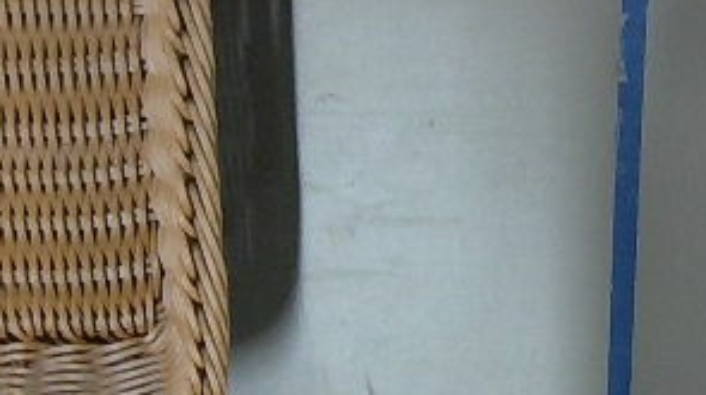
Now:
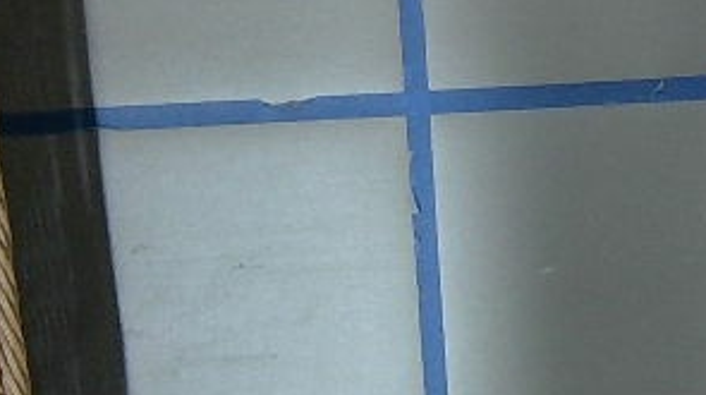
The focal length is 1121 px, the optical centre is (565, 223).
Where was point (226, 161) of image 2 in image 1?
[425, 8]
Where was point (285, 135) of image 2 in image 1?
out of view
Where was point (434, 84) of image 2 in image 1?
out of view
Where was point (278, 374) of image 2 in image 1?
[460, 241]
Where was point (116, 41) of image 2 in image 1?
out of view
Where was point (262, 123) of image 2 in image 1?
out of view
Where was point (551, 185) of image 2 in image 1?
out of view
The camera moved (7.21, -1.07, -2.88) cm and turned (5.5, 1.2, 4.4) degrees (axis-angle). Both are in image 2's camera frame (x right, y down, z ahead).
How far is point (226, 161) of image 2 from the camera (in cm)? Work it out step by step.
Same point in image 1: (425, 8)
Lens distortion: small
Corrected for the turn = (425, 8) rotated by (-5.5, -1.2, -4.4) degrees = (391, 129)
Disparity in x = 391 - 226 = 165 px
Pixels from centre = 391 - 565 = -174 px
Depth = (focal length * move right - pixels from centre * move ahead) / disparity = (1121 * 7.21 - (-174) * (-2.88)) / 165 = (8082.41 - 501.12) / 165 = 7581.29 / 165 = 45.9 cm
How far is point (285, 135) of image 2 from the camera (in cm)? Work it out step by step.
Same point in image 1: out of view, so can't triangulate
Depth ~ 45.8 cm
